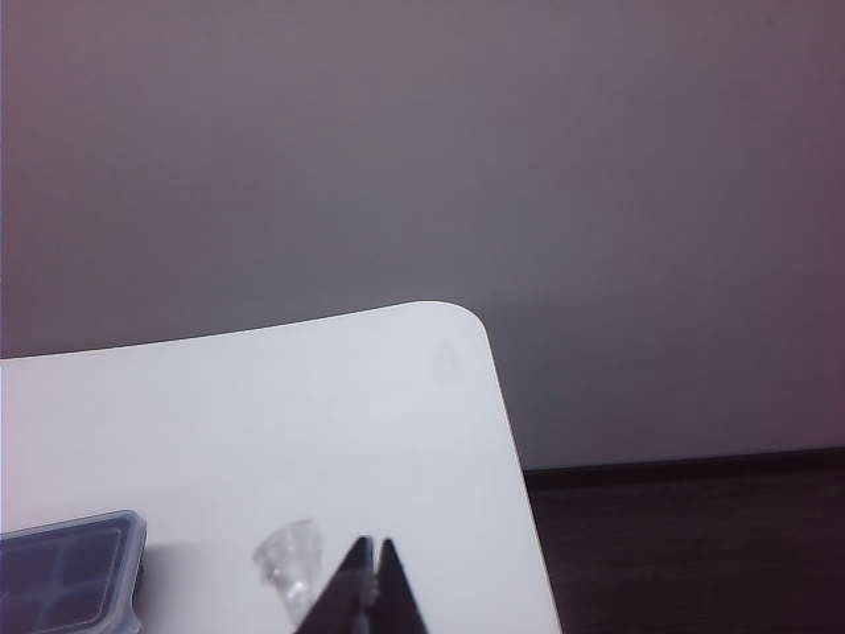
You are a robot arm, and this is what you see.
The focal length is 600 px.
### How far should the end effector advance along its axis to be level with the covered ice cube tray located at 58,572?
About 11.6 cm along the axis.

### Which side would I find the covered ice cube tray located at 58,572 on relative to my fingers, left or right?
Left.

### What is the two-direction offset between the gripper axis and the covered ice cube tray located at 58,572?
The gripper should go 17.2 cm to the left and 17.5 cm down.

